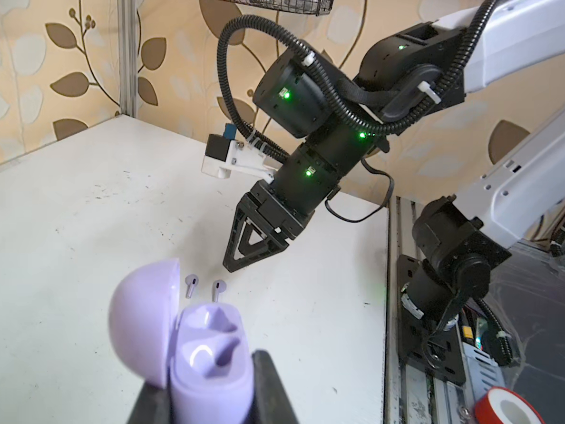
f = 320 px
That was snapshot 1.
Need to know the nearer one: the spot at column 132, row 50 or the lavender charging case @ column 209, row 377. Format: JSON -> {"result": "lavender charging case @ column 209, row 377"}
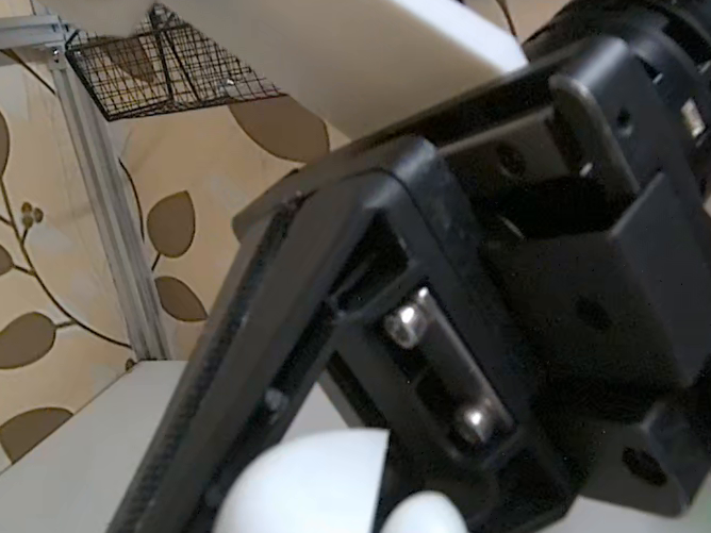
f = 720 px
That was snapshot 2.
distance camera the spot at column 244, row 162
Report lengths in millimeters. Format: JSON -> {"result_mm": 916}
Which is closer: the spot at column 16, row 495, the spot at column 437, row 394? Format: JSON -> {"result": "spot at column 437, row 394"}
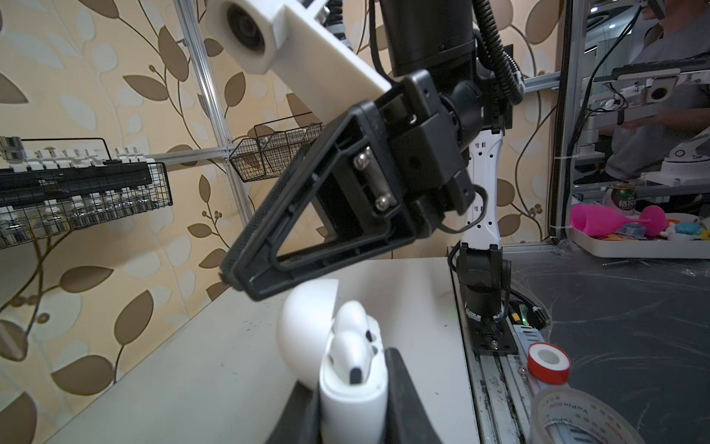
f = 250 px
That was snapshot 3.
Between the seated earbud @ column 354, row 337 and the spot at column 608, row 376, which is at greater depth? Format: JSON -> {"result": "spot at column 608, row 376"}
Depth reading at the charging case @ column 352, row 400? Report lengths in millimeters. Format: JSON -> {"result_mm": 62}
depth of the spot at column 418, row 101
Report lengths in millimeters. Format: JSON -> {"result_mm": 111}
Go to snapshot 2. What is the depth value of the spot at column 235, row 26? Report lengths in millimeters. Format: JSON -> {"result_mm": 127}
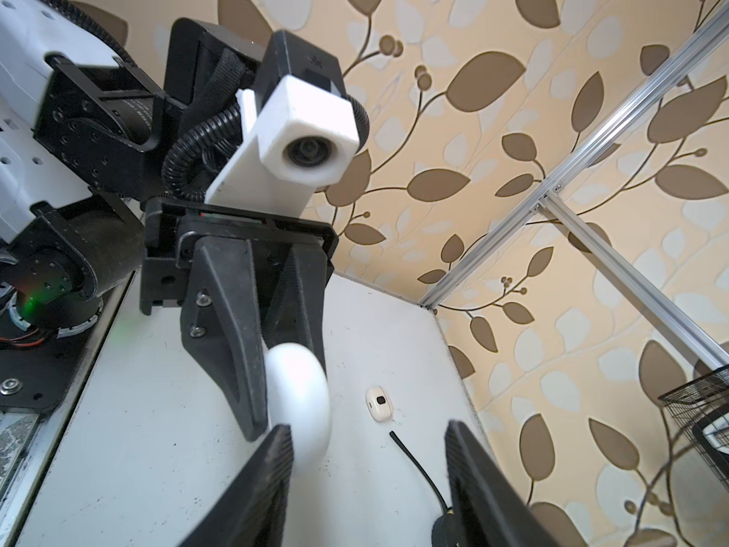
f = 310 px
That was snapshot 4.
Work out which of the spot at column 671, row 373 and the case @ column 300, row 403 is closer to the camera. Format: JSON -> {"result": "case @ column 300, row 403"}
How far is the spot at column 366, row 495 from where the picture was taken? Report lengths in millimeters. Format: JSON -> {"result_mm": 432}
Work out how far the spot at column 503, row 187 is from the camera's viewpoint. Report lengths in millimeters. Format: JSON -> {"result_mm": 752}
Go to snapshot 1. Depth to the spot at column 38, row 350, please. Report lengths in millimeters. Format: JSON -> {"result_mm": 302}
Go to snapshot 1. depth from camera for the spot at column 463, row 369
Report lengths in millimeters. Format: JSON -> {"result_mm": 440}
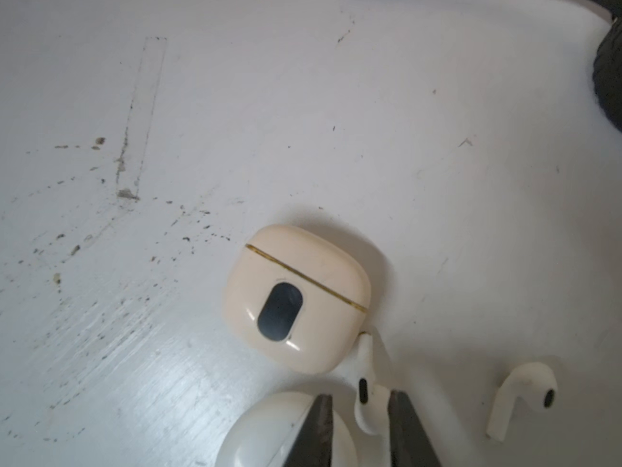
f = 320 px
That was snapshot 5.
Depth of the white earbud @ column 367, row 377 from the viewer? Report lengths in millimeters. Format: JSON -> {"result_mm": 120}
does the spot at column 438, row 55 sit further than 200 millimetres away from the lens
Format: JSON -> {"result": false}
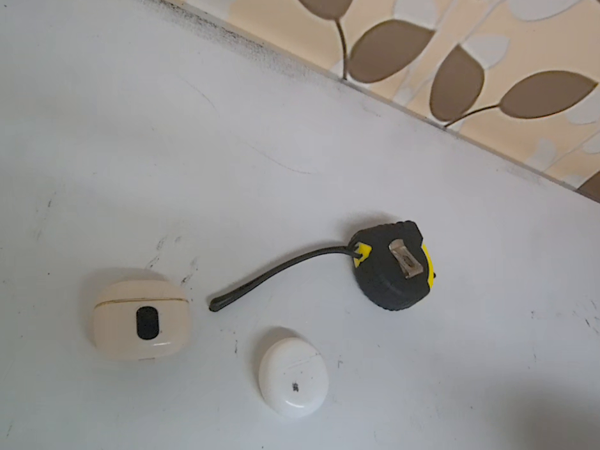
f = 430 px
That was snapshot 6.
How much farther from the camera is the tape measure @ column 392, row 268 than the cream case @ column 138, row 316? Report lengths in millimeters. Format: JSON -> {"result_mm": 96}
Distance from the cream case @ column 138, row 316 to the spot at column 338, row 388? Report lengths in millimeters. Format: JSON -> {"result_mm": 148}
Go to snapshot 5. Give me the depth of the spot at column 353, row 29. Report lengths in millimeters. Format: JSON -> {"result_mm": 163}
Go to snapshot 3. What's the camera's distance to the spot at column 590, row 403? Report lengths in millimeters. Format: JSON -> {"result_mm": 287}
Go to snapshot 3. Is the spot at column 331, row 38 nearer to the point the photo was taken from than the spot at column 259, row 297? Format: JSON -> {"result": false}
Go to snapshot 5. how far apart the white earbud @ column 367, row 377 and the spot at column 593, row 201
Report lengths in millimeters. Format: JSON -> {"result_mm": 119}
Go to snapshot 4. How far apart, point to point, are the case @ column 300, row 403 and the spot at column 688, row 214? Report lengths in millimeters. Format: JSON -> {"result_mm": 767}
